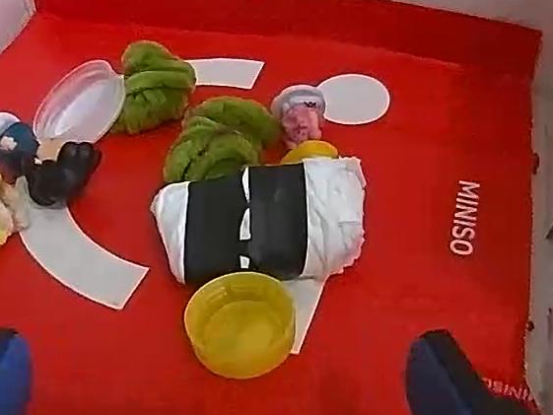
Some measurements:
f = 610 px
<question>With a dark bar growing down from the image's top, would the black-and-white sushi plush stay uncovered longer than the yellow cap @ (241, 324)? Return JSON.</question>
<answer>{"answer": "no"}</answer>
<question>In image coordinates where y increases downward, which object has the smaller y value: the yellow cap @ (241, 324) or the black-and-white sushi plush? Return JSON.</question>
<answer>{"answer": "the black-and-white sushi plush"}</answer>
